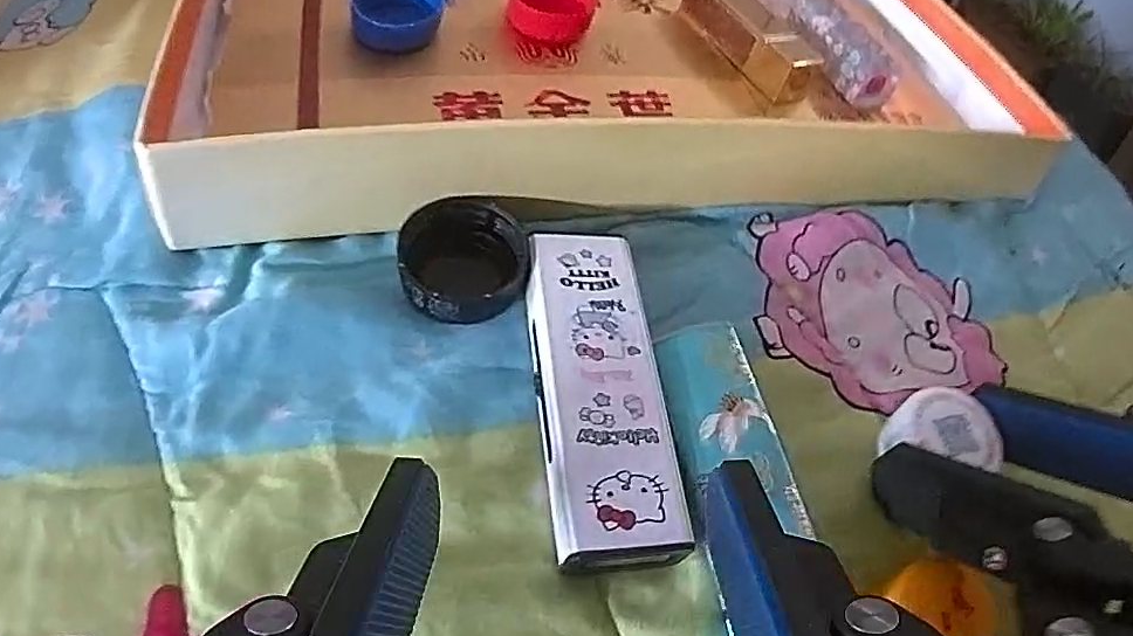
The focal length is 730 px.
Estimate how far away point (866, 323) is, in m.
0.183
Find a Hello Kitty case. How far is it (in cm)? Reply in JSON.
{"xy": [613, 478], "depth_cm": 13.3}
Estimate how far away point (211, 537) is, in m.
0.117
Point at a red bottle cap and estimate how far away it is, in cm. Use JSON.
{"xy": [548, 8], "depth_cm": 24.1}
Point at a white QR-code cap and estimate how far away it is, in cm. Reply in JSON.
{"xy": [945, 420], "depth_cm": 14.8}
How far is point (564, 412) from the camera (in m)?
0.139
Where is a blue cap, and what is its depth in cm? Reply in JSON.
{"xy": [392, 4], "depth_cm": 21.9}
